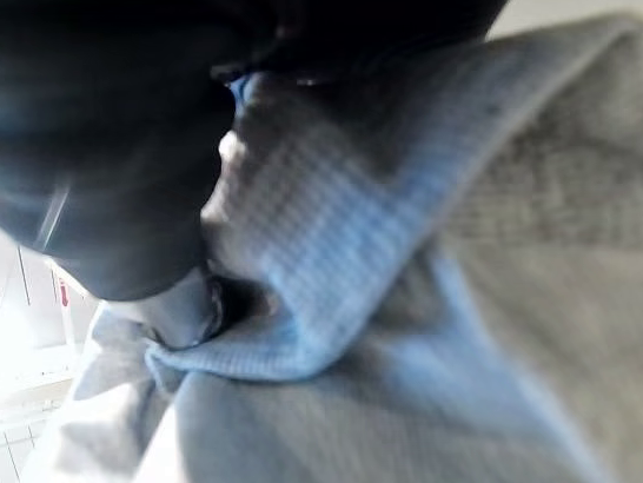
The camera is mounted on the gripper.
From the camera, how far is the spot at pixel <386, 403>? 7.3cm
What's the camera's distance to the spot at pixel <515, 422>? 6.8cm
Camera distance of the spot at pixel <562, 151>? 8.1cm
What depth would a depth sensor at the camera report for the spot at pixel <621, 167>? 8.3cm
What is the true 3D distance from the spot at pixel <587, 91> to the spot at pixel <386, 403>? 7.2cm
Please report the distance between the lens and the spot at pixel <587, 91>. 7.9cm
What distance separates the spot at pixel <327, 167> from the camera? 7.3cm
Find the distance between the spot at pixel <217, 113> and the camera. 6.5cm
